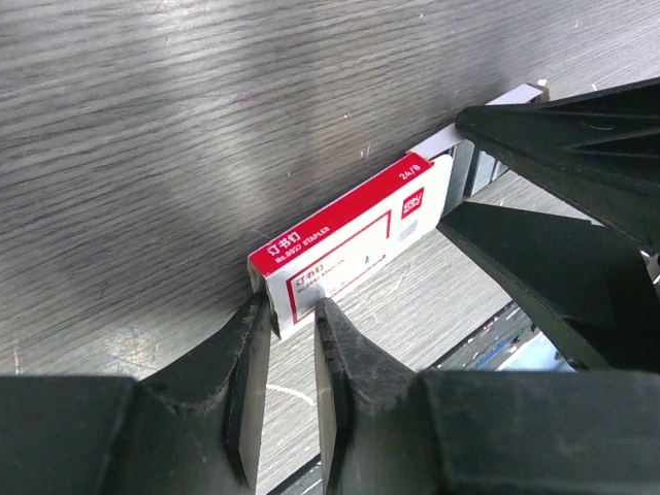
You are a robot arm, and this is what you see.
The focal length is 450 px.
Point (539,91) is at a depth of 18 cm.
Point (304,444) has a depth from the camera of 24 cm.
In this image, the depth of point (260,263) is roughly 13 cm.
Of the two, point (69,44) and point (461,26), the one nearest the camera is point (69,44).
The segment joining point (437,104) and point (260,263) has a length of 8 cm.
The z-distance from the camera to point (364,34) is 12 cm.
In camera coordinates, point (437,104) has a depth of 16 cm.
